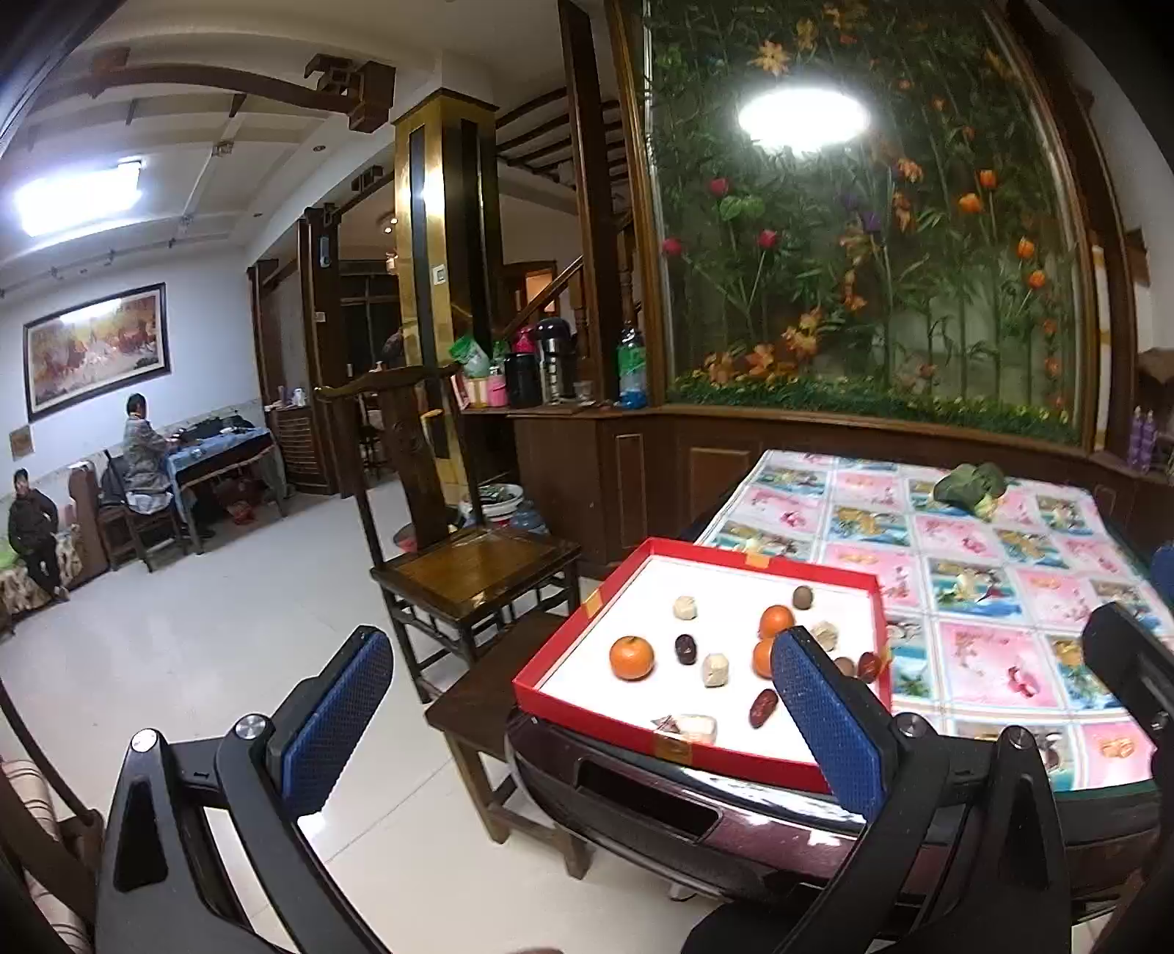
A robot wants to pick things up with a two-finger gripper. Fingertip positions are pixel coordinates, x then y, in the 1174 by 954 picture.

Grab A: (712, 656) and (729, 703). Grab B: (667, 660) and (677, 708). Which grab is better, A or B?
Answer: A

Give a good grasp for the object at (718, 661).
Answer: [[688, 680], [736, 677]]

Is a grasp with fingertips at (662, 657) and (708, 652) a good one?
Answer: Yes

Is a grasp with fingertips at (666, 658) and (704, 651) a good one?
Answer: Yes

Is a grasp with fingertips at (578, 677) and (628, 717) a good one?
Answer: No

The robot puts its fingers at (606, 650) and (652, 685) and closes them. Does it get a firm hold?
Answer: Yes

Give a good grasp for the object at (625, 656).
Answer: [[602, 652], [660, 680]]

